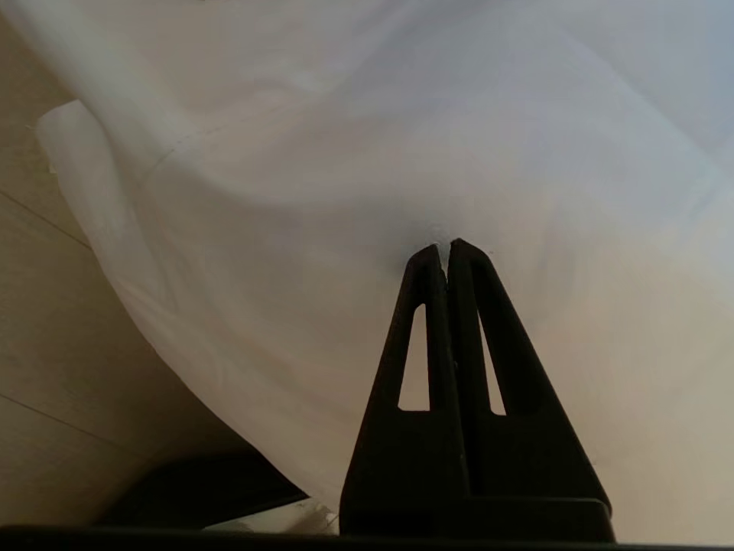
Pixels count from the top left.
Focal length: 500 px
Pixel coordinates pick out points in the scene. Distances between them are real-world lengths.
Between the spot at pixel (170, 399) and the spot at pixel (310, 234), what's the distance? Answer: 62.3 cm.
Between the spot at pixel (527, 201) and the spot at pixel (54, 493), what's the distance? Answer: 76.6 cm.
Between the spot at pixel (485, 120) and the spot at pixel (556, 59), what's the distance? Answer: 2.9 cm.
